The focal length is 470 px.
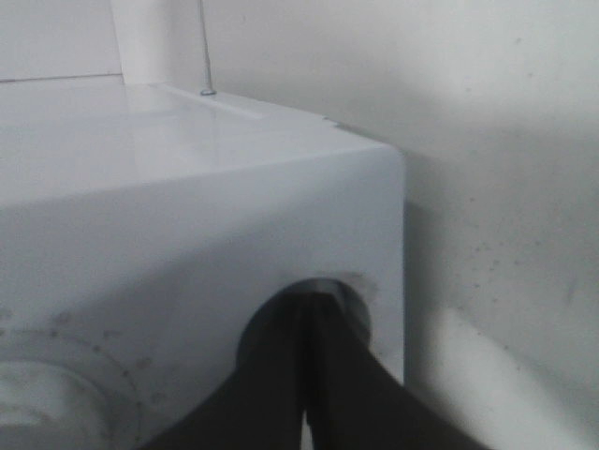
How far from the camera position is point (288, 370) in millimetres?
82

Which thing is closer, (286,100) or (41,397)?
(41,397)

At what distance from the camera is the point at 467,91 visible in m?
0.11

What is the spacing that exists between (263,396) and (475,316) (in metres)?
0.07

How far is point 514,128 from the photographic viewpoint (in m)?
0.10

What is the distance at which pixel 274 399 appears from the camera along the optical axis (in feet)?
0.24

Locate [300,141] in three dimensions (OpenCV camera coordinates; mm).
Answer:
(0, -17, 119)

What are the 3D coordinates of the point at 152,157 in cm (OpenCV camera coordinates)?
(-3.4, -1.1, 10.8)

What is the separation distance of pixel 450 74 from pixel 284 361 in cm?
8.0

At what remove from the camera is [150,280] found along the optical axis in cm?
9.1

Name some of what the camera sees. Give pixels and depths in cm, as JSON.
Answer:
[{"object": "round button", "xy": [352, 312], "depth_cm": 11.3}]

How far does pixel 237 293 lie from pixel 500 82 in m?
0.07

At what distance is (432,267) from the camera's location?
0.448 ft

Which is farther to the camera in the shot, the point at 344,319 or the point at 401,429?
the point at 344,319

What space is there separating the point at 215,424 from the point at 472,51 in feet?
0.31

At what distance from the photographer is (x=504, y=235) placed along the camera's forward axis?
11.0cm

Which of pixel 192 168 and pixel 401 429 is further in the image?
pixel 192 168

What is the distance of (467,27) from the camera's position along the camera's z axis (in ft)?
0.36
